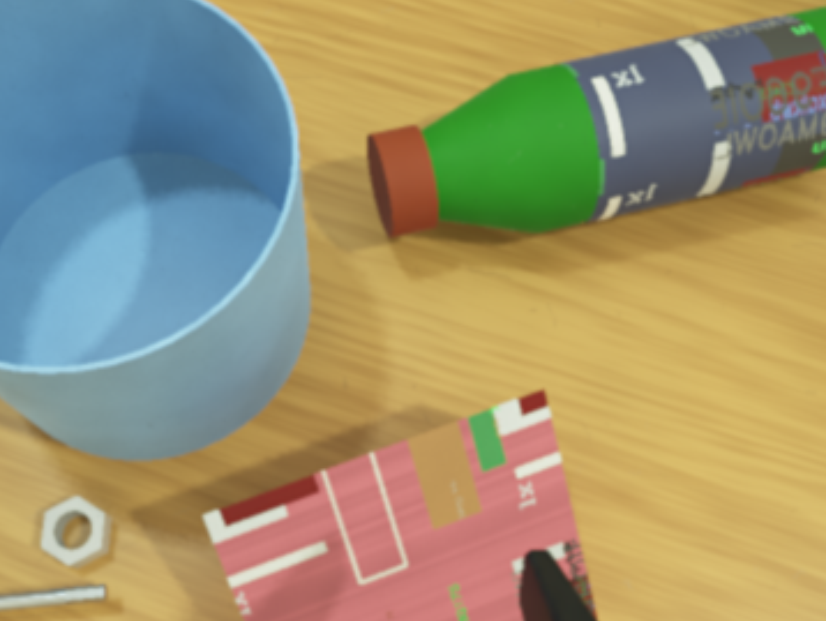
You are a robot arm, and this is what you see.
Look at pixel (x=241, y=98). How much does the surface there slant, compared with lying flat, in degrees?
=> 90 degrees
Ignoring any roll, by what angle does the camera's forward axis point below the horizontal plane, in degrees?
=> 68 degrees
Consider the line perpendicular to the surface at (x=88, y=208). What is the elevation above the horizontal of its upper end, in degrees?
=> 90 degrees
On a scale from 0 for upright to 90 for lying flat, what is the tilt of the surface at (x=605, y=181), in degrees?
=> 31 degrees
